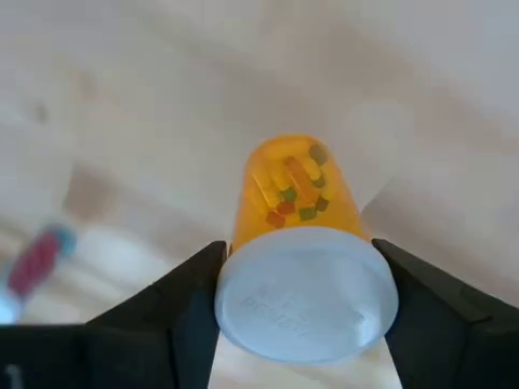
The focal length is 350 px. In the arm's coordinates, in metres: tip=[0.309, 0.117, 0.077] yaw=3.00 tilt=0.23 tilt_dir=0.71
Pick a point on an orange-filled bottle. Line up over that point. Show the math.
Orange-filled bottle: at (307, 296)
Where the gripper would land: (295, 255)
Offset right in the image ≈ 0.004 m
Offset up in the image ≈ 0.010 m (as if seen from straight overhead; perspective puts the point's pixel below the landing spot)
Image right, in the arm's axes = (cos(yaw), sin(yaw)) = (cos(3.00), sin(3.00)) = (-0.990, 0.141)
Image up, in the arm's axes = (-sin(yaw), cos(yaw)) = (-0.141, -0.990)
Move = offset right · image right + offset up · image up = 0.004 · (-0.990, 0.141) + 0.010 · (-0.141, -0.990) = (-0.005, -0.009) m
Goal = tip + move = (0.309, 0.117) + (-0.005, -0.009) = (0.304, 0.108) m
Length of the move = √((-0.005)² + (-0.009)²) = 0.010 m
Lined up before the move (within 0.02 m)? 0.010 < 0.02, so yes
